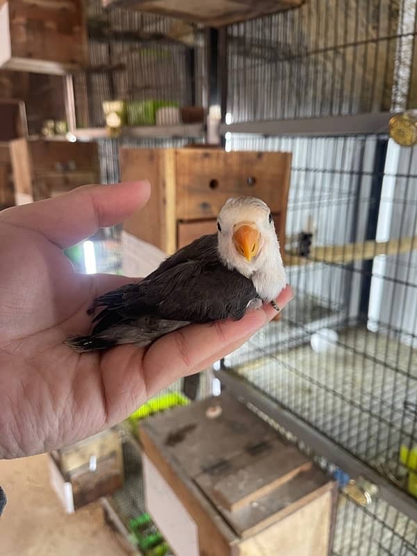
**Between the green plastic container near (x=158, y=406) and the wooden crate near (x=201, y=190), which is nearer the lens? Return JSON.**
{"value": "wooden crate"}

